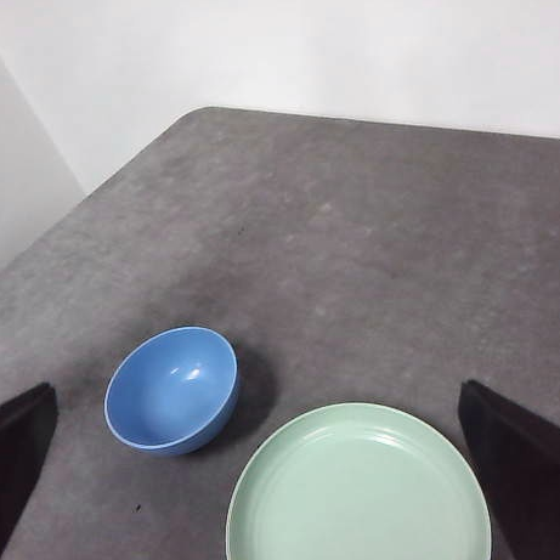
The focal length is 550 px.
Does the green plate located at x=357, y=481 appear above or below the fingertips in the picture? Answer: below
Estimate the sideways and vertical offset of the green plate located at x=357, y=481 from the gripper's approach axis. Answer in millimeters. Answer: right by 83 mm, then down by 259 mm
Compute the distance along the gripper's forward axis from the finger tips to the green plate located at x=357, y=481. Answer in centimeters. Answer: 25.7 cm
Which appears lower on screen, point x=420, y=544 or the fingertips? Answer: point x=420, y=544
